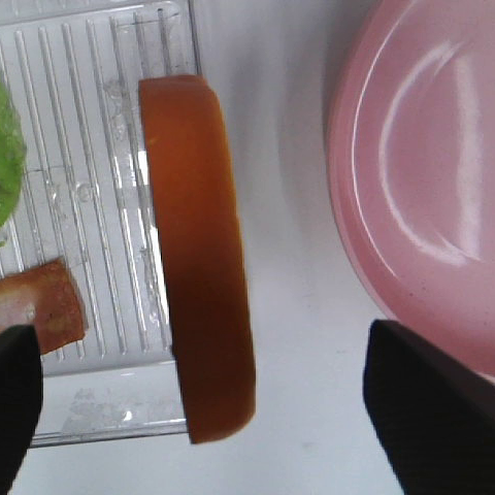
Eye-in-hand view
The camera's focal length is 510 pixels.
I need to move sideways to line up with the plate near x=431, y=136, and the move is 10.5 centimeters right.
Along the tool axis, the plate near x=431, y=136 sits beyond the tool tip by 12.6 centimeters.
